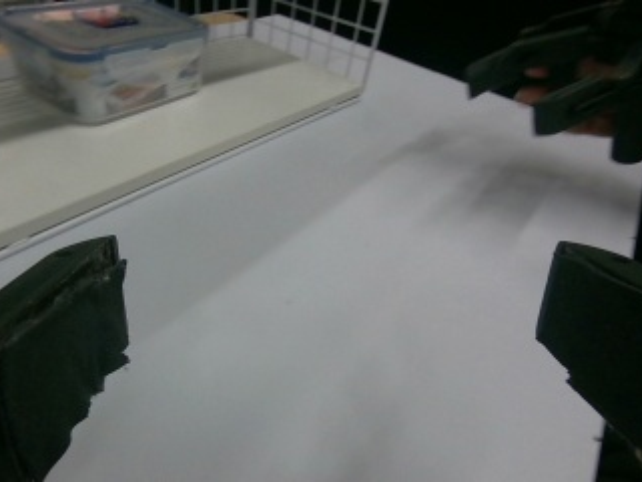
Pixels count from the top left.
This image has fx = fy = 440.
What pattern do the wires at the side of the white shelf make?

They cross each other to make an open grid.

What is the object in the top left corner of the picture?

It is a clear plastic container with a blue-edged lid.

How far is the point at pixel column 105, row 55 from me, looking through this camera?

Approx. 25.4 cm.

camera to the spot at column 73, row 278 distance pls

Approx. 7.1 cm.

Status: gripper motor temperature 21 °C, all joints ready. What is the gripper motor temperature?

The gripper motor temperature is 21 °C.

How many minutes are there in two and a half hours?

There are 150 minutes in two and a half hours.

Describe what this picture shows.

A white tabletop is seen between two dark gripper fingers, with a clear lidded container on a white wire-sided shelf at the upper left and another dark gripper at the upper right.

